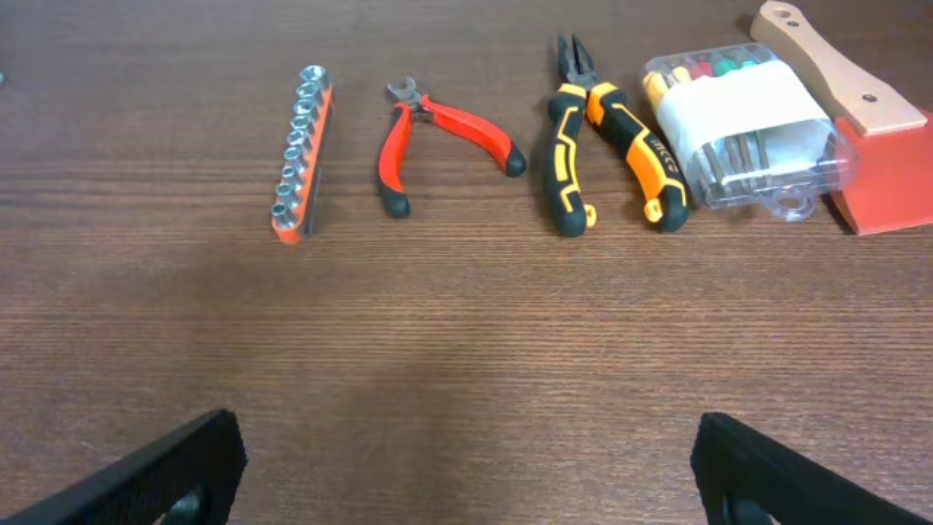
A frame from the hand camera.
[request] To slide the orange scraper to the nearest side edge of the photo, which way should it move, right or left?
Options: left | right
[reply] right
[request] To centre the orange scraper in the frame, would a left or right pan of the camera help?
Options: left | right
[reply] right
